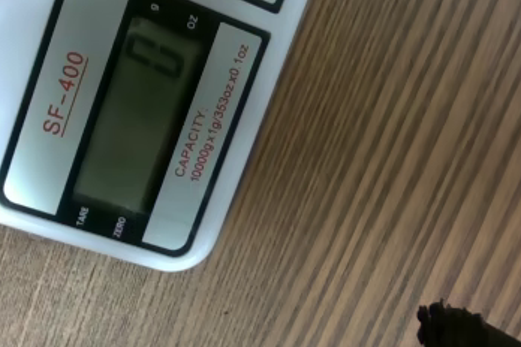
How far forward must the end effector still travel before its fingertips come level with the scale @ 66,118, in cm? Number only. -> 4.8
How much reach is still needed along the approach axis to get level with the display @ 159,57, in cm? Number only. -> 5.6
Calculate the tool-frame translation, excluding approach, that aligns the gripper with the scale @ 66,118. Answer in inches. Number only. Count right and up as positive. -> -1.5, 1.0
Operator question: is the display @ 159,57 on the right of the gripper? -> no
